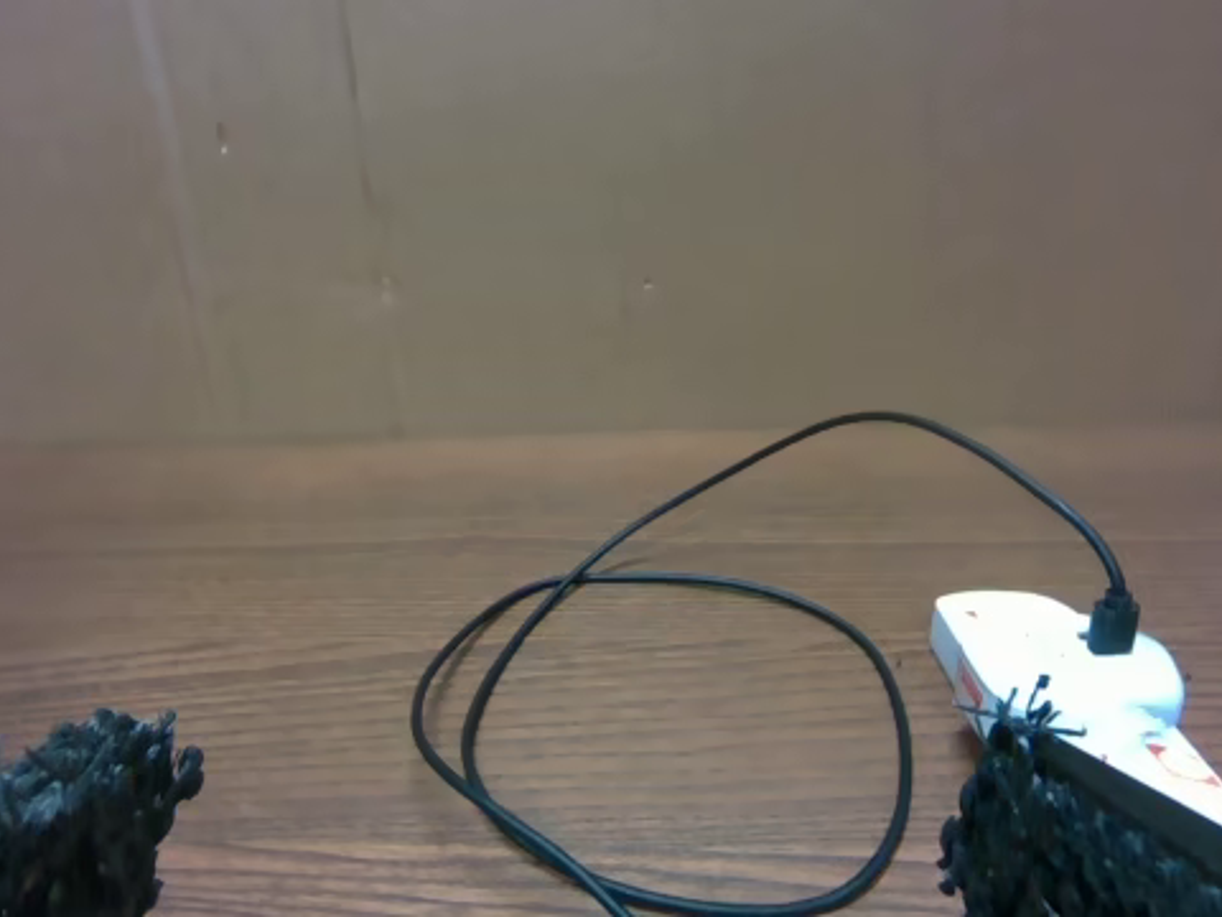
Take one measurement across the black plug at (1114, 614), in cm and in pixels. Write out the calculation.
Real size ≈ 2.3 cm
Edge pixels: (1109, 652), (1118, 589)
Size in pixels = √((1118 − 1109)² + (652 − 589)²) = 64 px
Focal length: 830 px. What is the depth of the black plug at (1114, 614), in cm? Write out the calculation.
Distance from the camera = focal length × real size / size in pixels = 830 × 2.3 / 64 = 29.8 cm
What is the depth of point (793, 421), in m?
0.632
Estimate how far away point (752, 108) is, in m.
0.543
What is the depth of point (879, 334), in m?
0.600
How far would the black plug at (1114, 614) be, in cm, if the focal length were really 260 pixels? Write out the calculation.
Distance from the camera = focal length × real size / size in pixels = 260 × 2.3 / 64 = 9.3 cm
